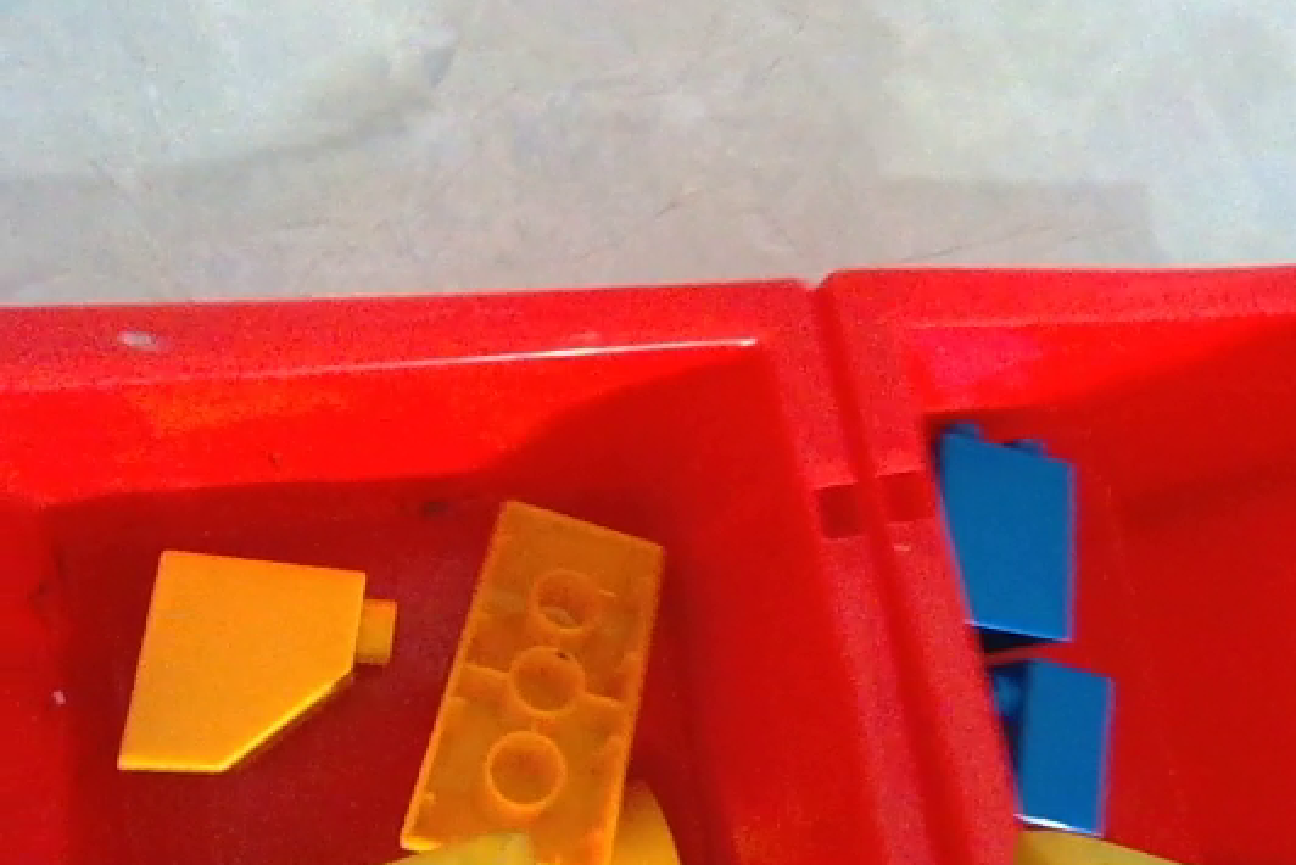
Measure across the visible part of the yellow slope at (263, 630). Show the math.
True size ≈ 2.9 cm
Endpoints: (249, 753), (271, 562)
Apparent size = √((271 − 249)² + (753 − 562)²) = 192 px
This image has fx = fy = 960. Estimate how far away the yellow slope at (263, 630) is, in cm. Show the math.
Distance from the camera = focal length × true size / apparent size = 960 × 2.9 / 192 = 14.5 cm
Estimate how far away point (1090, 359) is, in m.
0.18
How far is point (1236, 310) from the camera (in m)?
0.17
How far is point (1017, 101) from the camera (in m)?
0.26
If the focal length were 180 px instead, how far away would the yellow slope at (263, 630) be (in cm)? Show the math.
Distance from the camera = focal length × true size / apparent size = 180 × 2.9 / 192 = 2.7 cm
